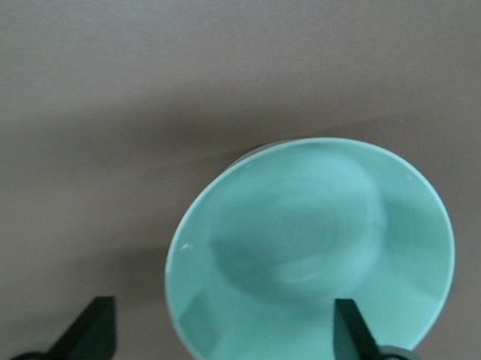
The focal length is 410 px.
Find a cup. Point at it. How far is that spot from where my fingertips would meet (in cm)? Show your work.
Where the fingertips would meet: at (226, 309), depth ~ 16.4 cm
Cup: at (309, 221), depth ~ 19.6 cm
Forward = object depth - fingertip depth = 19.6 - 16.4 = 3.2 cm
Right of the fingertips ~ 3.8 cm
Down from the fingertips ~ -3.0 cm
Total distance = sqrt(forward**2 + right**2 + down**2) = sqrt(3.2**2 + 3.8**2 + (-3.0)**2) = 5.8 cm
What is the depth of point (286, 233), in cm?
19.6
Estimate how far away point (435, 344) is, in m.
0.23
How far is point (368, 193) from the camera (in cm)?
19.2
